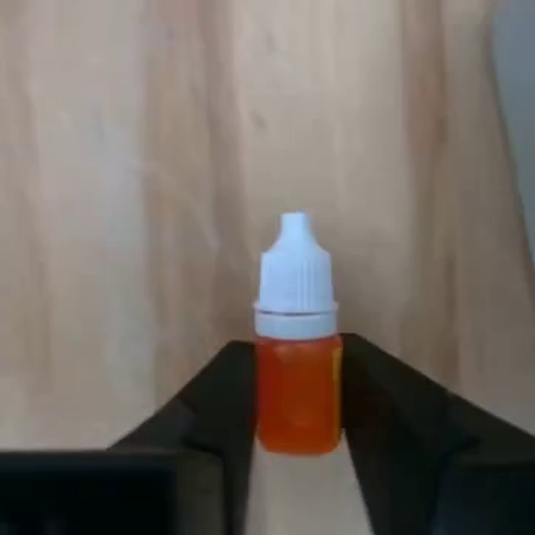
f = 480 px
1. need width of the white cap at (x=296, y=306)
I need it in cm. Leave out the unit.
1.4
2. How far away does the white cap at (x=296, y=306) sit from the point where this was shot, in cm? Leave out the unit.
9.4
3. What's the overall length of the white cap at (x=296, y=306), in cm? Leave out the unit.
2.6
